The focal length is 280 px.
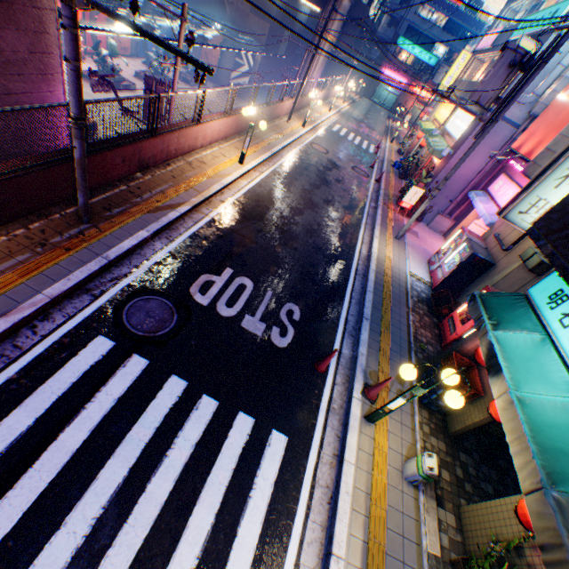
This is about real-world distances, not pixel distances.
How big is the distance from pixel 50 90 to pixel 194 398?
8083 millimetres

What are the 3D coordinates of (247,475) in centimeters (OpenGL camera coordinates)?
(-62, -320, -478)

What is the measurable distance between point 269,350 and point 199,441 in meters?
2.40

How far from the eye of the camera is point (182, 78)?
1400 inches

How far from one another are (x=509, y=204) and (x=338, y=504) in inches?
358

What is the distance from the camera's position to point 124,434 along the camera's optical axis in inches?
177

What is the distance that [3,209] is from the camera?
5621 millimetres

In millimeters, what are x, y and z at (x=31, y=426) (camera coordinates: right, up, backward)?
(-3660, -2052, -4117)

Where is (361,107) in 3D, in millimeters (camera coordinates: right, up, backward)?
(11632, 26827, -43031)

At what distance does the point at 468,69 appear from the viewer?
22.9 m

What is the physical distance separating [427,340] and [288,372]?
16.9 feet

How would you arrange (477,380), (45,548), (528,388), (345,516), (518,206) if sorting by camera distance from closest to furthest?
(45,548) < (528,388) < (345,516) < (477,380) < (518,206)

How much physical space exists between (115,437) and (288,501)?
299 cm

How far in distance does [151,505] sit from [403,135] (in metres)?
45.4

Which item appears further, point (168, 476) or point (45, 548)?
point (168, 476)

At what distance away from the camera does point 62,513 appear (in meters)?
3.67

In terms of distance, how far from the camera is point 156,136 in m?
8.64

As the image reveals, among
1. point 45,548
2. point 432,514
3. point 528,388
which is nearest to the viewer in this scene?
point 45,548

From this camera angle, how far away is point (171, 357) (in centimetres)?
561

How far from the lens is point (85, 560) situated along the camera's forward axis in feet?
11.5

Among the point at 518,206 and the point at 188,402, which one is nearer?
the point at 188,402

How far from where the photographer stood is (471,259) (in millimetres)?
10289
